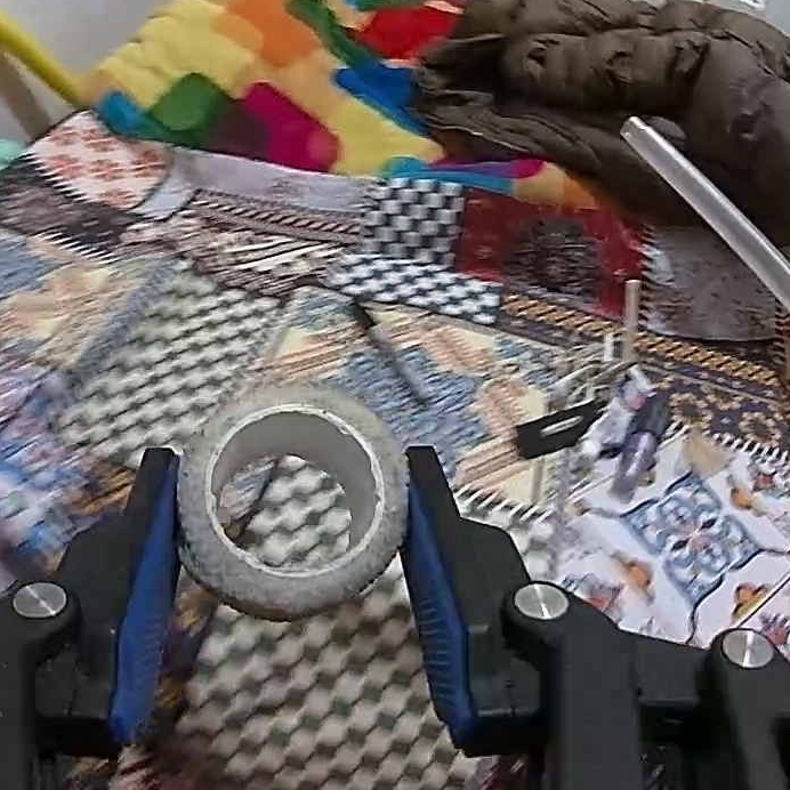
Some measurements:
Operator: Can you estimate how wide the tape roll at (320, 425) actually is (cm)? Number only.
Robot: 3.4
